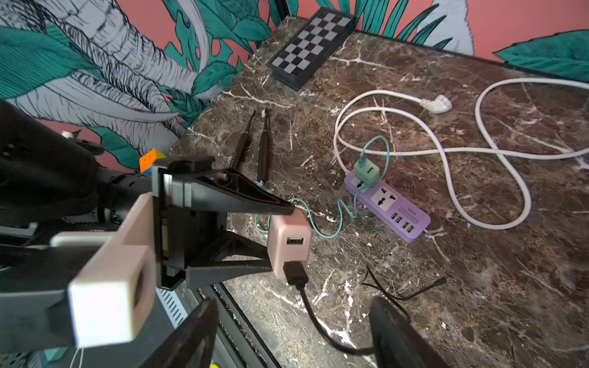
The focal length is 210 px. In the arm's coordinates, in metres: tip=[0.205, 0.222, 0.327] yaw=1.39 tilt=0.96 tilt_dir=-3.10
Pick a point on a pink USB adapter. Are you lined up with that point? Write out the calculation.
Pink USB adapter: at (289, 241)
Spot straight below the gripper: (345, 301)
Gap right in the image ≈ -0.015 m
Gap up in the image ≈ 0.037 m
Image right, in the arm's axes = (cos(yaw), sin(yaw)) = (cos(1.39), sin(1.39)) = (0.180, 0.984)
Image up, in the arm's axes = (-sin(yaw), cos(yaw)) = (-0.984, 0.180)
Move = gap right * image right + gap up * image up = -0.015 * (0.180, 0.984) + 0.037 * (-0.984, 0.180) = (-0.039, -0.008) m
New position = tip + move = (0.205, 0.222) + (-0.039, -0.008) = (0.166, 0.214) m
Length of the move = sqrt((-0.039)^2 + (-0.008)^2) = 0.040 m
Lined up (within 0.02 m)? 0.040 >= 0.02, so no
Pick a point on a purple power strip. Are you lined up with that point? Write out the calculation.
Purple power strip: at (386, 207)
Spot straight below the gripper: (345, 301)
Gap right in the image ≈ 0.091 m
Gap up in the image ≈ 0.142 m
Image right, in the arm's axes = (cos(yaw), sin(yaw)) = (cos(1.39), sin(1.39)) = (0.180, 0.984)
Image up, in the arm's axes = (-sin(yaw), cos(yaw)) = (-0.984, 0.180)
Move = gap right * image right + gap up * image up = 0.091 * (0.180, 0.984) + 0.142 * (-0.984, 0.180) = (-0.123, 0.115) m
New position = tip + move = (0.205, 0.222) + (-0.123, 0.115) = (0.082, 0.337) m
Length of the move = sqrt((-0.123)^2 + 0.115^2) = 0.168 m
Lined up (within 0.02 m)? 0.168 >= 0.02, so no
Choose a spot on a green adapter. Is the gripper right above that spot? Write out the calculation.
Green adapter: at (366, 172)
Spot straight below the gripper: (345, 301)
Gap right in the image ≈ 0.061 m
Gap up in the image ≈ 0.188 m
Image right, in the arm's axes = (cos(yaw), sin(yaw)) = (cos(1.39), sin(1.39)) = (0.180, 0.984)
Image up, in the arm's axes = (-sin(yaw), cos(yaw)) = (-0.984, 0.180)
Move = gap right * image right + gap up * image up = 0.061 * (0.180, 0.984) + 0.188 * (-0.984, 0.180) = (-0.174, 0.094) m
New position = tip + move = (0.205, 0.222) + (-0.174, 0.094) = (0.031, 0.316) m
Length of the move = sqrt((-0.174)^2 + 0.094^2) = 0.198 m
Lined up (within 0.02 m)? 0.198 >= 0.02, so no
